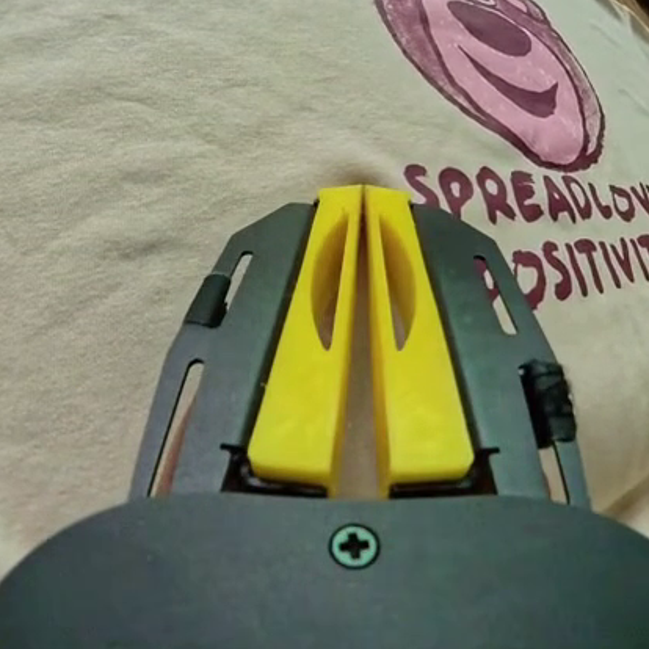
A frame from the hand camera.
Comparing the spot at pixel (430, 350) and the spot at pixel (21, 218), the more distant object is the spot at pixel (21, 218).
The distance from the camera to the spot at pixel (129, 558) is 5.4 cm.
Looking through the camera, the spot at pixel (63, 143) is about 14.6 cm away.
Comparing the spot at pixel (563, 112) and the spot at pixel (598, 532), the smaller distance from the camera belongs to the spot at pixel (598, 532).
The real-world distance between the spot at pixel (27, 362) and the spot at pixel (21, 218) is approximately 5.1 cm.
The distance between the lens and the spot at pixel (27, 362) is 12.8 cm.
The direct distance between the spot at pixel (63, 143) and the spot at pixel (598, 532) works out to 19.4 cm.
